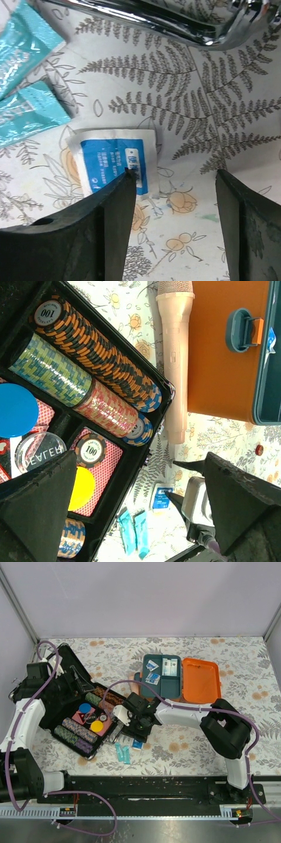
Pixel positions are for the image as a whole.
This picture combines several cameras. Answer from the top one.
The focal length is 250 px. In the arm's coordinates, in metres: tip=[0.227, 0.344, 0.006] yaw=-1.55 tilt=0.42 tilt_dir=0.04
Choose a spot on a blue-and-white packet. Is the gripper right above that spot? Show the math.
Blue-and-white packet: pixel (116, 161)
Going straight down, the gripper lands at: (175, 172)
Error right in the image ≈ -0.034 m
Error up in the image ≈ 0.008 m
Image right, in the arm's axes = (cos(yaw), sin(yaw)) = (cos(-1.55), sin(-1.55)) = (0.021, -1.000)
Image up, in the arm's axes = (-sin(yaw), cos(yaw)) = (1.000, 0.021)
Move = error right * image right + error up * image up = -0.034 * (0.021, -1.000) + 0.008 * (1.000, 0.021) = (0.007, 0.034) m
New position = tip + move = (0.227, 0.344) + (0.007, 0.034) = (0.234, 0.378) m
Length of the move = sqrt(0.007^2 + 0.034^2) = 0.035 m
Lined up (within 0.02 m)? 0.035 >= 0.02, so no
